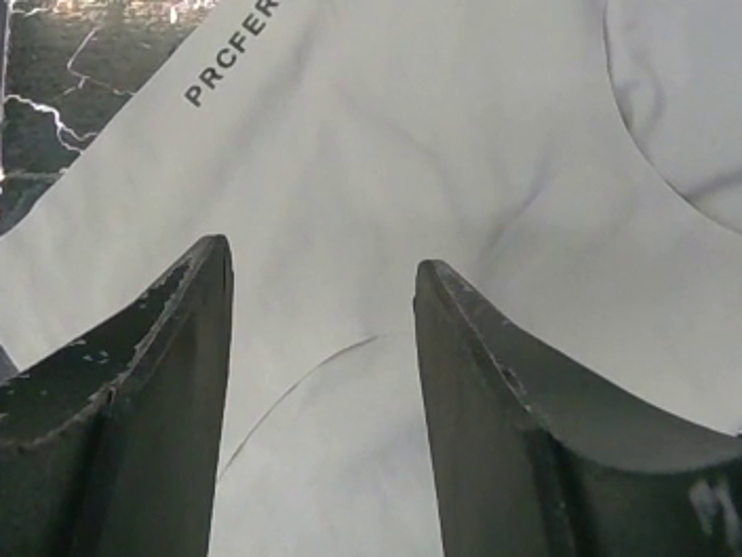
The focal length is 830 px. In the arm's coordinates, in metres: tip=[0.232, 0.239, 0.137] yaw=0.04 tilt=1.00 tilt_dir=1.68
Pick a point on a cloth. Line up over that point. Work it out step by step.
Cloth: pixel (523, 47)
Where the gripper would land: (363, 279)
Error right in the image ≈ 0.054 m
Error up in the image ≈ 0.075 m
Image right, in the arm's axes = (cos(yaw), sin(yaw)) = (cos(0.04), sin(0.04)) = (0.999, 0.040)
Image up, in the arm's axes = (-sin(yaw), cos(yaw)) = (-0.040, 0.999)
Move = error right × image right + error up × image up = 0.054 × (0.999, 0.040) + 0.075 × (-0.040, 0.999) = (0.051, 0.077) m
Target = tip + move = (0.232, 0.239) + (0.051, 0.077) = (0.283, 0.316) m
Length of the move = √(0.051² + 0.077²) = 0.092 m
Lined up already (within 0.02 m)? 0.092 ≥ 0.02, so no
